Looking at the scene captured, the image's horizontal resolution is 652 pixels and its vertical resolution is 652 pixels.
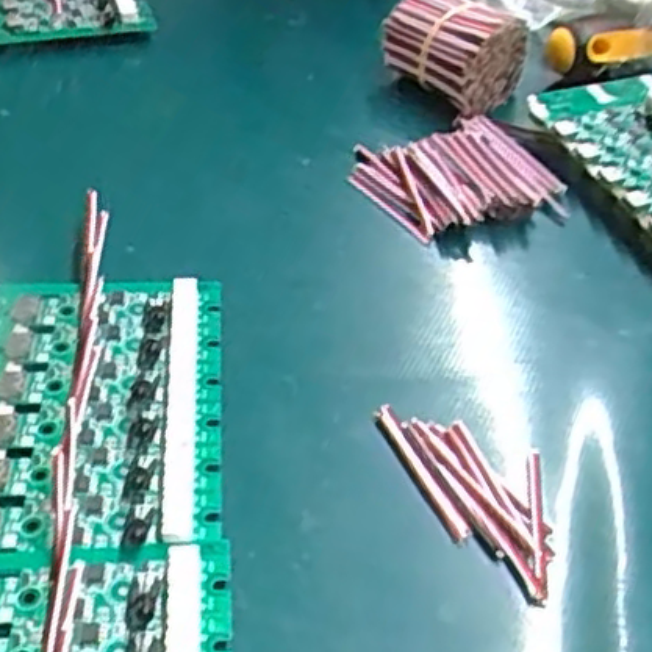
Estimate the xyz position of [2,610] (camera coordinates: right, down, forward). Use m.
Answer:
(-0.077, 0.068, 0.236)

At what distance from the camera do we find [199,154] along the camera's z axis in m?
0.38

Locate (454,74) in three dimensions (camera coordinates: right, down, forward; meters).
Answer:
(0.052, -0.102, 0.389)

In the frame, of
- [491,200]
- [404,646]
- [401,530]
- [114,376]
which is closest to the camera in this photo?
[404,646]

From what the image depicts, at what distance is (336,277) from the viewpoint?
32.6cm

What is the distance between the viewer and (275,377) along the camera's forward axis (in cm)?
29.6

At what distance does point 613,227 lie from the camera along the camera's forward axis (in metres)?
0.35

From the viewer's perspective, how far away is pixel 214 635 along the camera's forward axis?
0.764ft

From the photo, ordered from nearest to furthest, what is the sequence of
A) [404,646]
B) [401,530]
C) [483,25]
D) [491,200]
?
1. [404,646]
2. [401,530]
3. [491,200]
4. [483,25]

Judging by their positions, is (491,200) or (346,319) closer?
(346,319)

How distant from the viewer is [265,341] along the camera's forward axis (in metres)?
0.30

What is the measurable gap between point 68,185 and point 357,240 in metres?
0.11

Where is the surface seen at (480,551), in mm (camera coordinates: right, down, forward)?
(41, 59, 256)

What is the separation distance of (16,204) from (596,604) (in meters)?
0.24

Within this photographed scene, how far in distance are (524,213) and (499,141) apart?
38 mm

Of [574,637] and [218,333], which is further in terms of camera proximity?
[218,333]

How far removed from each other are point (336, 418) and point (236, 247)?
0.09m

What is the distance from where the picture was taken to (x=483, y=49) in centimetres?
37.5

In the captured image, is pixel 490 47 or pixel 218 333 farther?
pixel 490 47

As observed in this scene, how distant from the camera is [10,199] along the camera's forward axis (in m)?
0.36

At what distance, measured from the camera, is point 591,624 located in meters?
0.24

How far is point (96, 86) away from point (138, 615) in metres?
0.26

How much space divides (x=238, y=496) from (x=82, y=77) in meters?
0.24
